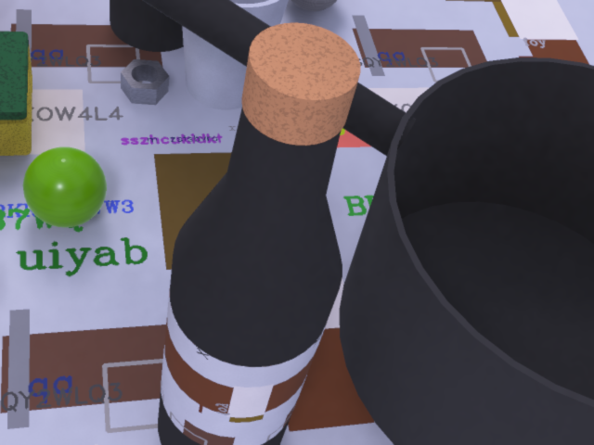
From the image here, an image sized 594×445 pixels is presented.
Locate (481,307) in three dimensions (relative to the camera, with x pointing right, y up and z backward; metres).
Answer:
(0.102, -0.047, -0.465)

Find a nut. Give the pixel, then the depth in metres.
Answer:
(147,74), 0.529 metres

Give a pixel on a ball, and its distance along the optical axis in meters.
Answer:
[64, 186], 0.424 meters

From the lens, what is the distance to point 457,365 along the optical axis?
13.22 inches

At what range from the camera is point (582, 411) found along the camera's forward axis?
312 mm

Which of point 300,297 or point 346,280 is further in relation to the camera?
point 346,280

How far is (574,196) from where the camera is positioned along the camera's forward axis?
49.5 centimetres

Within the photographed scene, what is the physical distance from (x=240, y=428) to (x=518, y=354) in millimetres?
182

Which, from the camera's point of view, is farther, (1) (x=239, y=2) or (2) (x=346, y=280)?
(1) (x=239, y=2)

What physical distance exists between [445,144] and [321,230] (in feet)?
0.682

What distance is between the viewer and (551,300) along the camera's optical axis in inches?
18.74

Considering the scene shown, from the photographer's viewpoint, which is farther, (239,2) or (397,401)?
(239,2)

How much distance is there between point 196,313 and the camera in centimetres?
28.1

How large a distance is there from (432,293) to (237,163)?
0.387 feet

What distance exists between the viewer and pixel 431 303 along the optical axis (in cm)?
33.1

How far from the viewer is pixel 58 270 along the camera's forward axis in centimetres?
43.9

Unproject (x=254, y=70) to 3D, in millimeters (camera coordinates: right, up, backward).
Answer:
(-11, 39, -216)

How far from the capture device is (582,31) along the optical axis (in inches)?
25.44

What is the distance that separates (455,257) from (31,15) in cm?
31.7
